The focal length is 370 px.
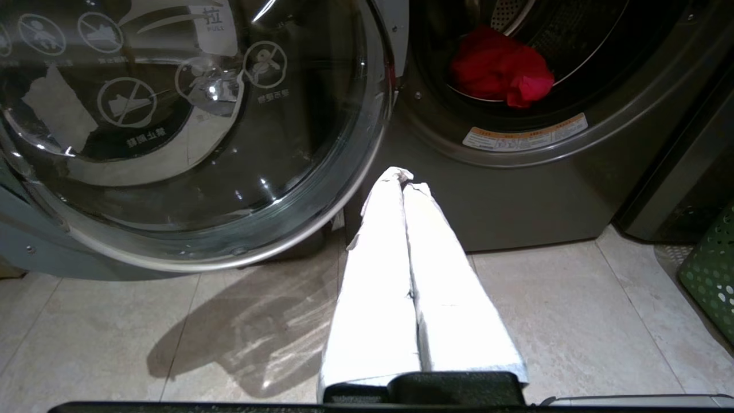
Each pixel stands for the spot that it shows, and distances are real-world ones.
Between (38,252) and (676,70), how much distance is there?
0.942 m

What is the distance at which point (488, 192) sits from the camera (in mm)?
771

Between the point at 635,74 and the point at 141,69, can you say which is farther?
the point at 635,74

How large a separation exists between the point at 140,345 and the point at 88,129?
1.903ft

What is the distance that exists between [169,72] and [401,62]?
28.5cm

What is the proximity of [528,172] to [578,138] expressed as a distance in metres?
0.110

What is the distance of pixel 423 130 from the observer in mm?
680

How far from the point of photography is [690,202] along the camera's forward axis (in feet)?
2.723

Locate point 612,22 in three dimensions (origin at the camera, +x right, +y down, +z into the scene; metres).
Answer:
(0.463, -0.350, 0.698)

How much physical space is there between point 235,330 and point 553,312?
690 millimetres

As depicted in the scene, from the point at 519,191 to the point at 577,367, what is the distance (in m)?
0.367

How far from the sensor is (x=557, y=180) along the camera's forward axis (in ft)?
2.518

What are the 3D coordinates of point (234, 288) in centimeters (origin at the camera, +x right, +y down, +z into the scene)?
(-30.3, 18.3, 86.8)

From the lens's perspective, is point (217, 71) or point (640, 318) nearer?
point (217, 71)

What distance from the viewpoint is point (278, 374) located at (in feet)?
2.401

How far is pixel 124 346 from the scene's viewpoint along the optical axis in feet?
2.557

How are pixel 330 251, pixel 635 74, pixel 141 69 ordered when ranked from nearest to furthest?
pixel 141 69, pixel 635 74, pixel 330 251

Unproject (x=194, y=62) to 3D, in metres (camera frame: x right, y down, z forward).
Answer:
(-0.179, -0.154, 0.393)

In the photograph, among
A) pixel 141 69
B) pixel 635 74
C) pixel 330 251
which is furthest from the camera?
pixel 330 251

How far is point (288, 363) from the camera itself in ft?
2.453

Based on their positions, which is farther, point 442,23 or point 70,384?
point 442,23

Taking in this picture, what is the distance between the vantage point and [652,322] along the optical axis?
0.796m

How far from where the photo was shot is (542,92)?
722 millimetres
